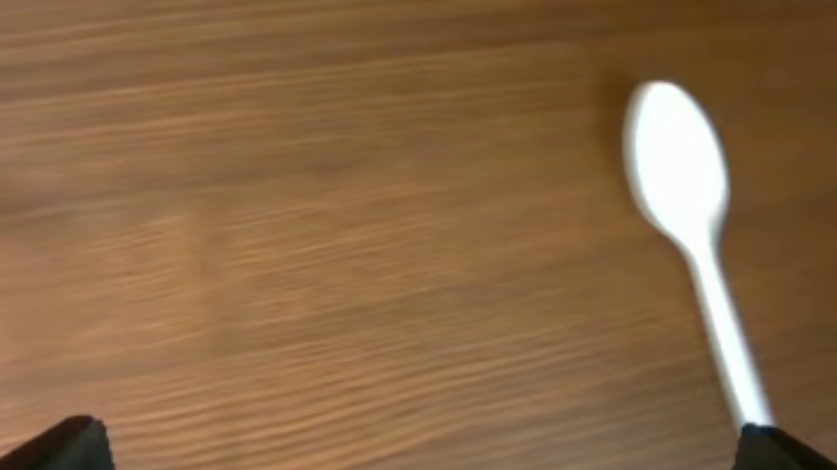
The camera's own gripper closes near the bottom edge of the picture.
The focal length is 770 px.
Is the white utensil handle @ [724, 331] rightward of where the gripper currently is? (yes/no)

Yes.

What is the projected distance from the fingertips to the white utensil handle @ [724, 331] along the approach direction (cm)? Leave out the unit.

17

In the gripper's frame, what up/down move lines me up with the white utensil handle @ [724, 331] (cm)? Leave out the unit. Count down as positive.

11

